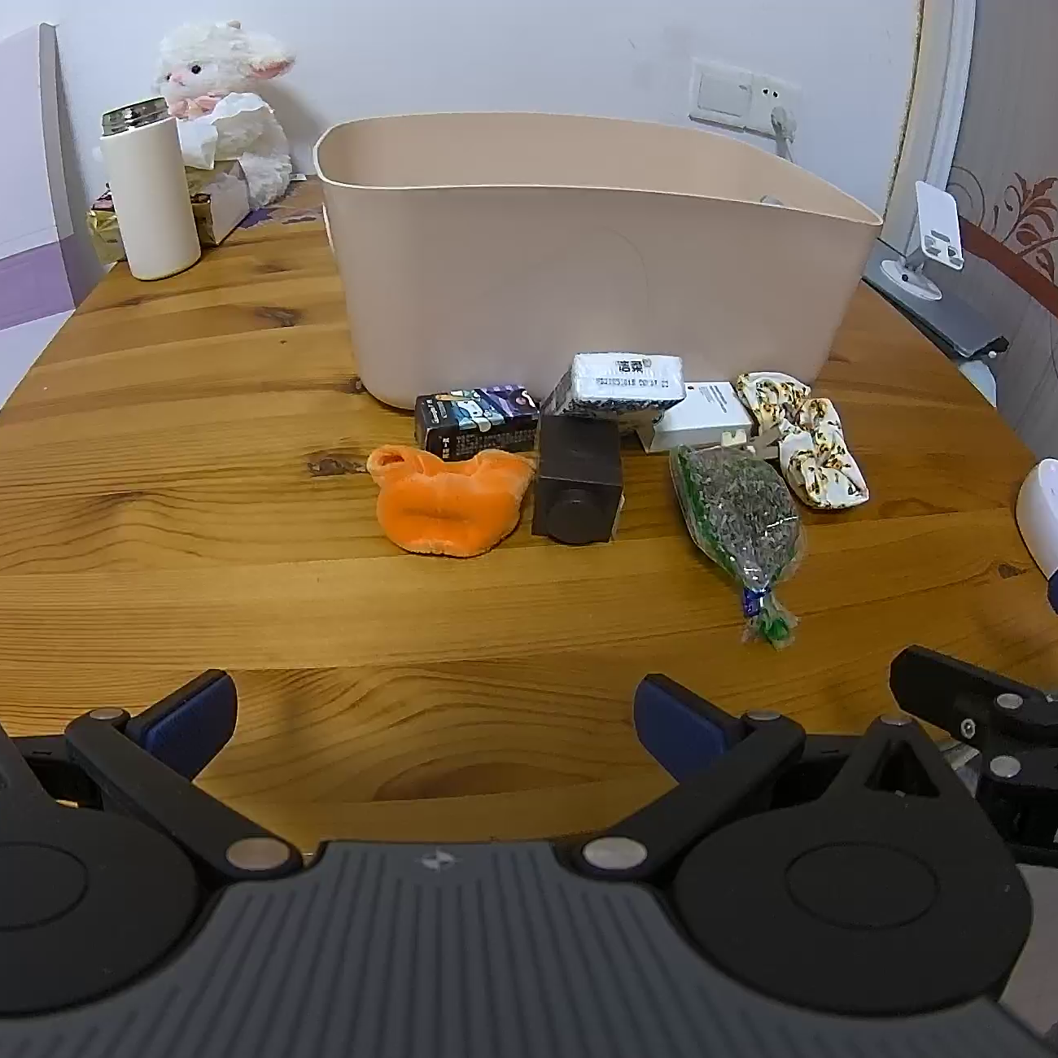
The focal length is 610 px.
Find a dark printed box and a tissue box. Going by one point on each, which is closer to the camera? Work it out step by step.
Dark printed box: pixel (457, 424), depth ≈ 25.3 cm
Tissue box: pixel (629, 387), depth ≈ 21.9 cm
Comparison: 21.9 < 25.3
Closer: tissue box
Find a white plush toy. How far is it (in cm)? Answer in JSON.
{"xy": [208, 75], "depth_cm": 44.7}
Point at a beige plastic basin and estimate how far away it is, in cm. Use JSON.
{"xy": [498, 247], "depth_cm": 21.7}
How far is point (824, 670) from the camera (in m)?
0.190
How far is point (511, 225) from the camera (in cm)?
20.9
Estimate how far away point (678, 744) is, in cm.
11.2
